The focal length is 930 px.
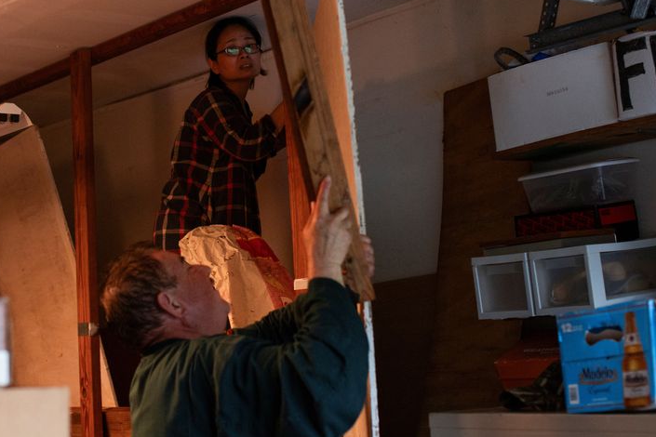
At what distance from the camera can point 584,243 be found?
120 inches

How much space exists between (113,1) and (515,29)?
1695 millimetres

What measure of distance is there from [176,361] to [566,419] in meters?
0.96

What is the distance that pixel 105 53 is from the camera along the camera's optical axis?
14.8ft

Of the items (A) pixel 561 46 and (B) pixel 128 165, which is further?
(B) pixel 128 165

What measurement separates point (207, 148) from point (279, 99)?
65 centimetres

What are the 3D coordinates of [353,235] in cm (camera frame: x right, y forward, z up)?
(5, 199, -4)

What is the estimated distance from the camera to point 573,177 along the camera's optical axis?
3.31 meters

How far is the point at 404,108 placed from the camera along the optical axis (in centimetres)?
425

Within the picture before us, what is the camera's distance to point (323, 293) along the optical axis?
191 cm

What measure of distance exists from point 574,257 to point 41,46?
2.81 metres

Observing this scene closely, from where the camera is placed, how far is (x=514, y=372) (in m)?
2.94

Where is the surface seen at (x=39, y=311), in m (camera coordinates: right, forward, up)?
(-1.51, 4.86, -0.49)

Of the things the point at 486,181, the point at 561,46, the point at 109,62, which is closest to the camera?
the point at 561,46

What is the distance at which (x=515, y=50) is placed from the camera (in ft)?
12.5

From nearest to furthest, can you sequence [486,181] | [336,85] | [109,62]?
[336,85]
[486,181]
[109,62]

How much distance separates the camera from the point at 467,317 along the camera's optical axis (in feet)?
12.4

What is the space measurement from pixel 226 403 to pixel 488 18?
2496mm

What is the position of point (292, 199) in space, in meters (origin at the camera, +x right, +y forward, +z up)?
(-0.13, 3.54, 0.07)

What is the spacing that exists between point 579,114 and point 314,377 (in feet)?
5.57

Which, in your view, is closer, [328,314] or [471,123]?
[328,314]

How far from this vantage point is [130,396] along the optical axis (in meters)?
2.32

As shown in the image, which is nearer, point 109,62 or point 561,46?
point 561,46
